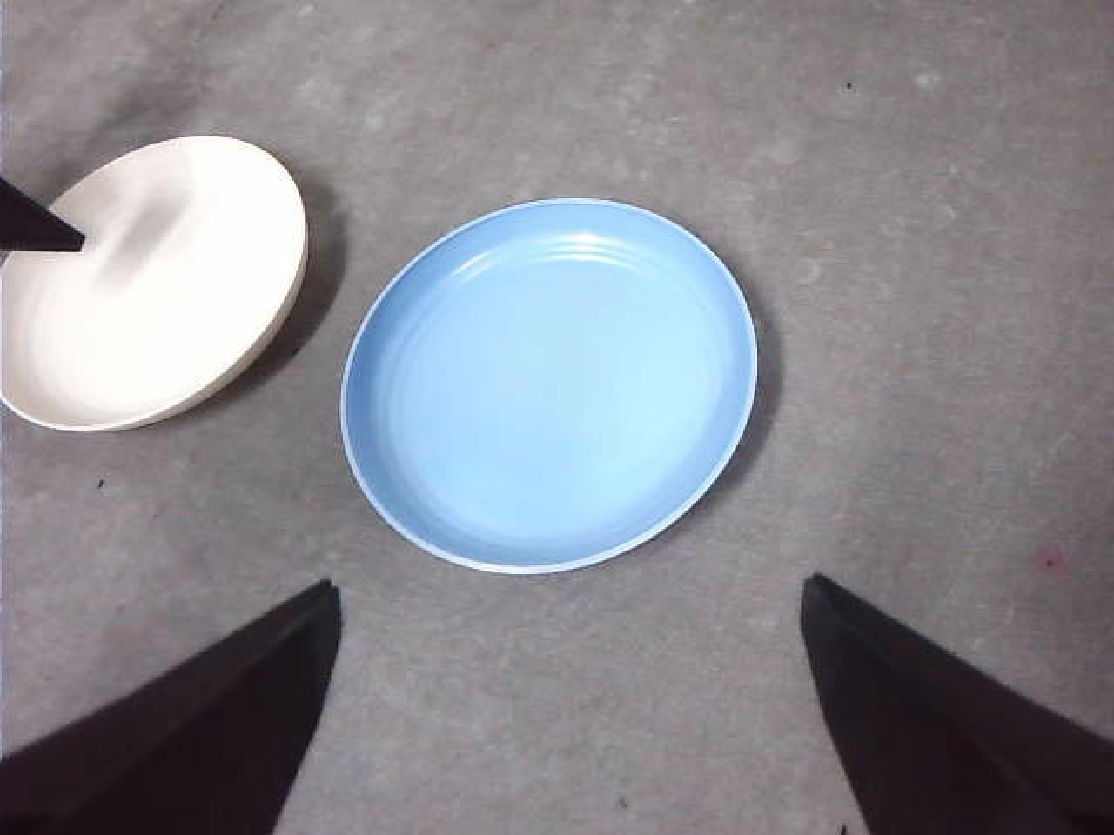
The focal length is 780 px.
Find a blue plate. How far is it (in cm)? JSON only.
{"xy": [549, 385], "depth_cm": 38.8}
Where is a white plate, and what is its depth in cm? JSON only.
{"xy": [159, 287], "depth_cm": 45.3}
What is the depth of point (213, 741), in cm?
8.7
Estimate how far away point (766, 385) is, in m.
0.37
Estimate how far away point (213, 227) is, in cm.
47.1
